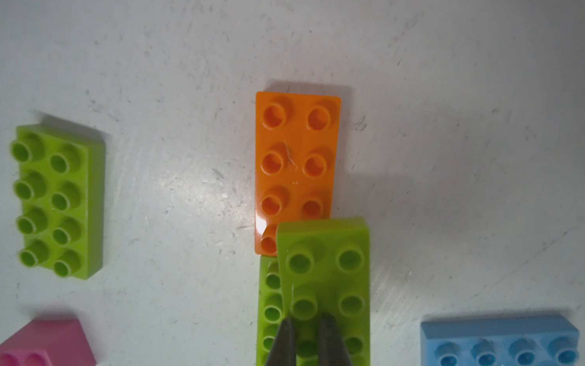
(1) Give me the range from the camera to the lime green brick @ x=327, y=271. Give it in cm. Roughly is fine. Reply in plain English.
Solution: The range from the camera to the lime green brick @ x=327, y=271 is 10 centimeters.
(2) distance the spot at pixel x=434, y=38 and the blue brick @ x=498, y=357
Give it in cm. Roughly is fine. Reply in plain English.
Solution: The straight-line distance between the spot at pixel x=434, y=38 and the blue brick @ x=498, y=357 is 13 centimeters.
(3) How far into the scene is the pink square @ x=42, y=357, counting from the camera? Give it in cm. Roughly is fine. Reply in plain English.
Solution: Relative to the camera, the pink square @ x=42, y=357 sits at a depth of 13 centimeters.
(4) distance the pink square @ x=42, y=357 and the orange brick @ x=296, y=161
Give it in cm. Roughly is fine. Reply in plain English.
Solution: The Euclidean distance from the pink square @ x=42, y=357 to the orange brick @ x=296, y=161 measures 16 centimeters.
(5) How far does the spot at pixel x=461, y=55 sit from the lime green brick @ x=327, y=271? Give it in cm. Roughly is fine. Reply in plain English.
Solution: From the lime green brick @ x=327, y=271 to the spot at pixel x=461, y=55 it is 9 centimeters.
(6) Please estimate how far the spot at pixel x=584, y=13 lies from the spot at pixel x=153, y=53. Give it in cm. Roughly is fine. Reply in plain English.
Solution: From the spot at pixel x=584, y=13 to the spot at pixel x=153, y=53 it is 16 centimeters.
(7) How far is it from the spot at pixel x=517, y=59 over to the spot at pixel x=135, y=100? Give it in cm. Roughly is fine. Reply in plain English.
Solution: The 3D distance between the spot at pixel x=517, y=59 and the spot at pixel x=135, y=100 comes to 15 centimeters.
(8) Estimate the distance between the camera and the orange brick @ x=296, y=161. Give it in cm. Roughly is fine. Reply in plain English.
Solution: The range from the camera to the orange brick @ x=296, y=161 is 10 centimeters.
